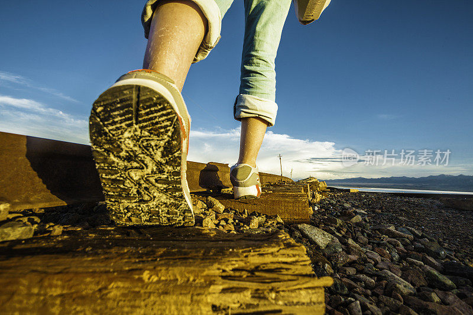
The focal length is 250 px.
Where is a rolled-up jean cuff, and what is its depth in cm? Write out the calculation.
Position in the image: (255, 108)
Edges: (233, 104), (277, 113)
Apparent span = √((277 - 233)² + (113 - 104)²) = 45 px
True span ≈ 13.6 cm
Distance = focal length × true span / apparent span = 250 × 13.6 / 45 = 75.6 cm
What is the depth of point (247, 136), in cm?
80.7
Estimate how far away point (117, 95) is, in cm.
43.7
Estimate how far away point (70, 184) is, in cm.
70.1
